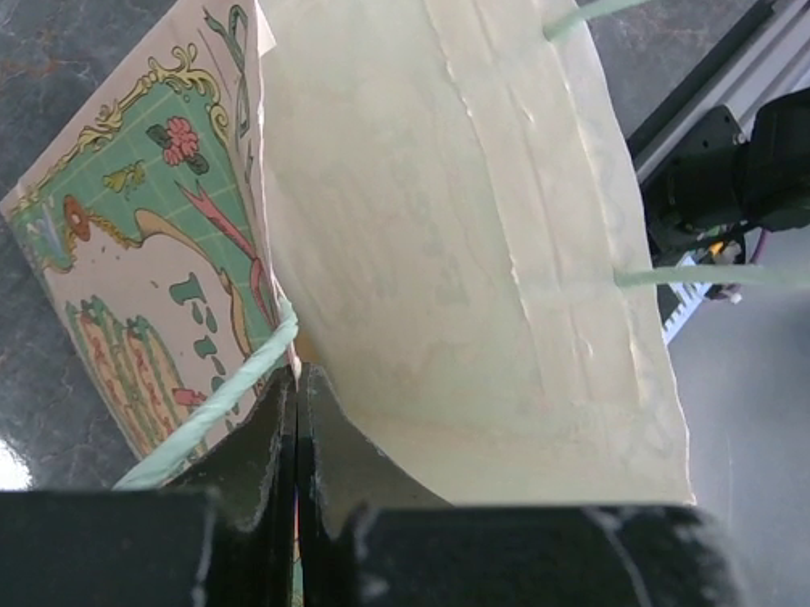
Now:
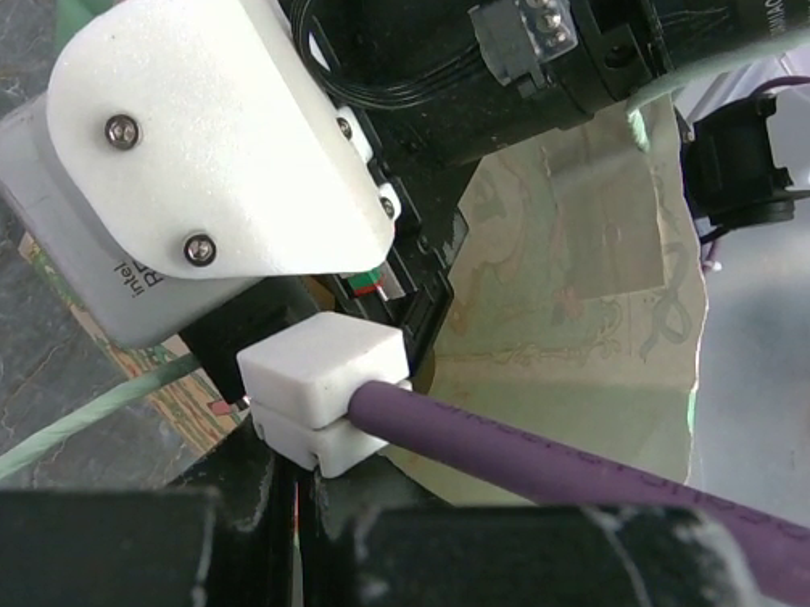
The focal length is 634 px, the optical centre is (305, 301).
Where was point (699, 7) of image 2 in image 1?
moved
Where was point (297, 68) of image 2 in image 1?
moved
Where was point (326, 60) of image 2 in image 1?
moved
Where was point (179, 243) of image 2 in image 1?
moved
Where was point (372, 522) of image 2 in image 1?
on the gripper
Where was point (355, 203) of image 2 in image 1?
moved
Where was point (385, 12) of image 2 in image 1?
moved
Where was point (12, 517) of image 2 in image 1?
on the gripper
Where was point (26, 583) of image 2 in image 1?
on the gripper
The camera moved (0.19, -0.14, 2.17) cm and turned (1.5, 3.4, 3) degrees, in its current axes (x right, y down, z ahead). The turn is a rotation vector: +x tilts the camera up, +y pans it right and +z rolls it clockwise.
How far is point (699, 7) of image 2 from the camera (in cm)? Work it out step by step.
Match in image 1: it moved, so can't triangulate
Depth ~ 11.8 cm
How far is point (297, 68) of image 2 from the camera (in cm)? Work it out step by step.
Match in image 1: it moved, so can't triangulate
Depth ~ 10.5 cm
